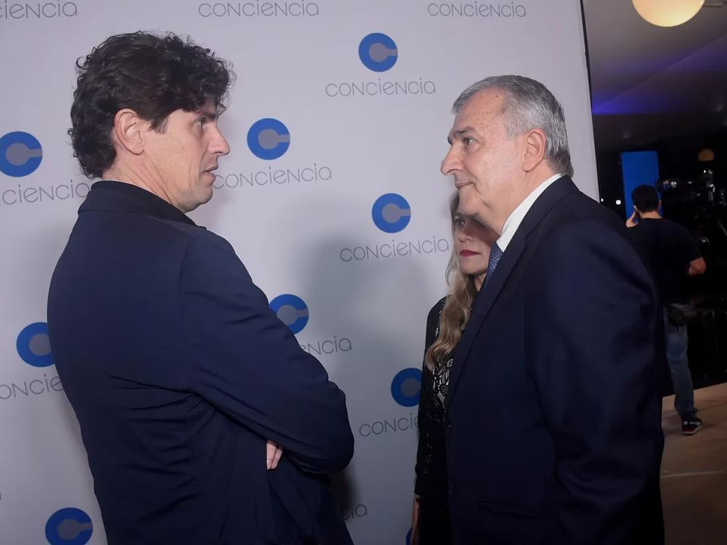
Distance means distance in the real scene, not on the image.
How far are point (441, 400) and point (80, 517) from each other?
126cm

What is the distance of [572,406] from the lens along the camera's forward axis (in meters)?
0.94

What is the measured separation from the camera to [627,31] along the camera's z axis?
476 cm

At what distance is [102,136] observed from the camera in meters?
1.10

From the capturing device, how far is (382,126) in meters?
2.01

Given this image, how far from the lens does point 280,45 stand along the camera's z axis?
1.94m

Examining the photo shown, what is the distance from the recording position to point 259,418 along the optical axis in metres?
0.97

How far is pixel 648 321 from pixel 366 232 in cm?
115

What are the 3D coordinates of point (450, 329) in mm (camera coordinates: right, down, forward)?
(270, 176, 1677)

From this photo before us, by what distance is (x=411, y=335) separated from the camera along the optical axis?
2.02 metres

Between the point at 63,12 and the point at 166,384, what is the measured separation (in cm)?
152

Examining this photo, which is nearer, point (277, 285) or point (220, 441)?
point (220, 441)

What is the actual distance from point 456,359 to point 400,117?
44.8 inches

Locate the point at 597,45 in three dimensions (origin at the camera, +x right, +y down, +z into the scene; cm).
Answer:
(220, -214, 511)

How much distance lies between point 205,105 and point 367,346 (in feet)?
3.57

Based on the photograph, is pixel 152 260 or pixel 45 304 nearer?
pixel 152 260

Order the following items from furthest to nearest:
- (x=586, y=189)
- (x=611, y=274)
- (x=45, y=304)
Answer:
(x=586, y=189) > (x=45, y=304) > (x=611, y=274)

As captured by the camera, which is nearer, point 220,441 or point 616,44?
point 220,441

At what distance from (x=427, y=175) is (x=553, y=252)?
1114mm

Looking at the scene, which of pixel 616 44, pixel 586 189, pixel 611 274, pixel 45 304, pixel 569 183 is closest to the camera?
pixel 611 274

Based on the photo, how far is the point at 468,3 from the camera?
6.83ft

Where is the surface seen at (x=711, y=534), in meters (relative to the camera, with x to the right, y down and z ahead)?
(1.74, 1.31, 2.70)

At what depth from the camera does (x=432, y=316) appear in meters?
1.84
